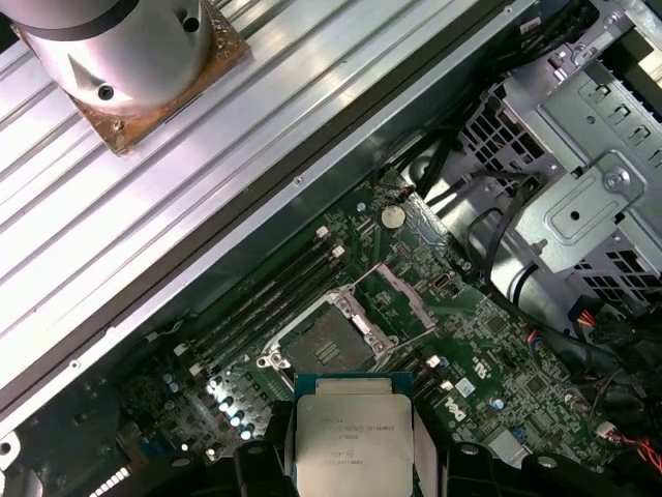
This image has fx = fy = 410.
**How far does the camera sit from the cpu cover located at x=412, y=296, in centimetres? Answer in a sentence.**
The cpu cover located at x=412, y=296 appears at a camera distance of 34.0 cm.

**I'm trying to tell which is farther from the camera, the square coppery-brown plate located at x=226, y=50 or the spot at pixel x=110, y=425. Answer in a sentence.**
Measured from the camera, the farther of the square coppery-brown plate located at x=226, y=50 and the spot at pixel x=110, y=425 is the square coppery-brown plate located at x=226, y=50.

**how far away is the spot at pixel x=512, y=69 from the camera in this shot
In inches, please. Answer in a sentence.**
From the lens, the spot at pixel x=512, y=69 is about 10.8 in away.

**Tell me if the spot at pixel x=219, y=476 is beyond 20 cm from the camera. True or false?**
false

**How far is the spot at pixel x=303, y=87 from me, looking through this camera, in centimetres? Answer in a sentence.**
Relative to the camera, the spot at pixel x=303, y=87 sits at a depth of 37.8 cm.

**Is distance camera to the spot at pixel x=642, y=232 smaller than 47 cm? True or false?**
true

